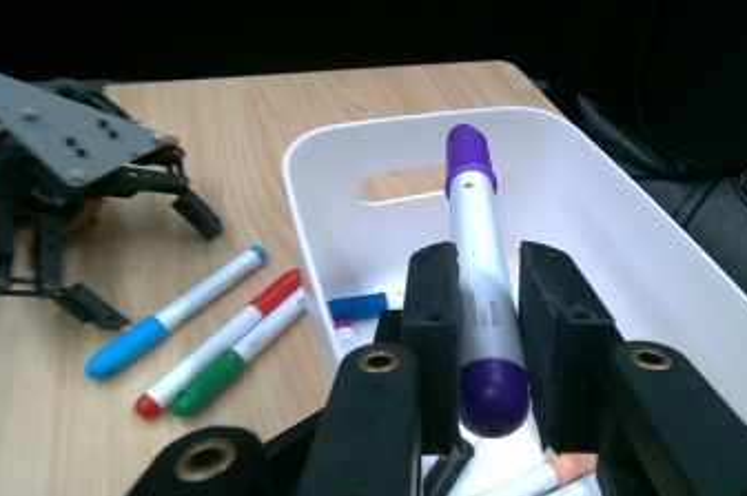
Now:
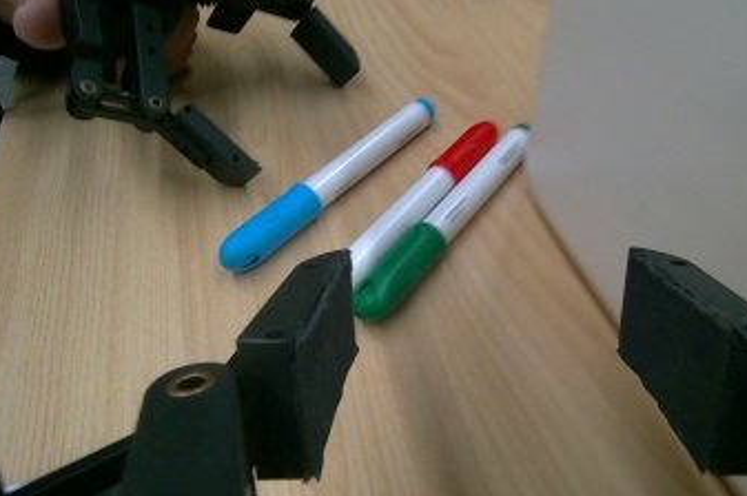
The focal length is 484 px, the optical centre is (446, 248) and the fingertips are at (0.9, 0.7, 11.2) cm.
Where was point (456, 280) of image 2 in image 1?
[251, 387]
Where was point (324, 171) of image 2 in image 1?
[172, 306]
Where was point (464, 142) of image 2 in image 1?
[276, 286]
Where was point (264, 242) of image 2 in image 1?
[120, 359]
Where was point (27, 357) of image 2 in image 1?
out of view
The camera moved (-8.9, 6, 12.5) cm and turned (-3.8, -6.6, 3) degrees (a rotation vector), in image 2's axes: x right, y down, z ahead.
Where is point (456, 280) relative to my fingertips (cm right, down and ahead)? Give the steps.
Match in image 1: (251, 387)
Lens distortion: small
With the camera's turn undone = (251, 387) rotated by (3.8, 6.6, -3) degrees = (322, 356)
Shift in x = 322 - 456 = -134 px
Pixels from centre = 322 - 446 = -124 px
Depth = (focal length * move right - pixels from centre * move ahead) / shift = (484 * (-8.9) - (-124) * 12.5) / (-134) = (-4307.6 - (-1550)) / (-134) = -2757.6 / (-134) = 20.6 cm
Right of the camera = (x - centre x) * depth / focal length = (456 - 446) * 20.6 / 484 = 0.4 cm
Down from the camera = (y - centre y) * depth / focal length = (280 - 248) * 20.6 / 484 = 1.4 cm
Offset = (right, down, depth) - fingertips = (0.4, 1.4, 20.6) - (0.9, 0.7, 11.2) = (-0.5, 0.7, 9.4) cm
Would closing now pinch that exact spot? no
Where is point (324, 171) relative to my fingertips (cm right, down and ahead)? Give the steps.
Match in image 1: (172, 306)
Lens distortion: small
With the camera's turn undone = (172, 306) rotated by (3.8, 6.6, -3) degrees = (245, 283)
Shift in y = 283 - 171 = 112 px
Pixels from centre = 283 - 248 = 35 px
Depth = (focal length * move down - pixels from centre * move ahead) / shift = (484 * 6 - 35 * 12.5) / 112 = (2904 - 437.5) / 112 = 2466.5 / 112 = 22.0 cm
Right of the camera = (x - centre x) * depth / focal length = (324 - 446) * 22.0 / 484 = -5.5 cm
Down from the camera = (y - centre y) * depth / focal length = (171 - 248) * 22.0 / 484 = -3.5 cm
Offset = (right, down, depth) - fingertips = (-5.5, -3.5, 22.0) - (0.9, 0.7, 11.2) = (-6.4, -4.2, 10.8) cm
Would closing now pinch that exact spot? no
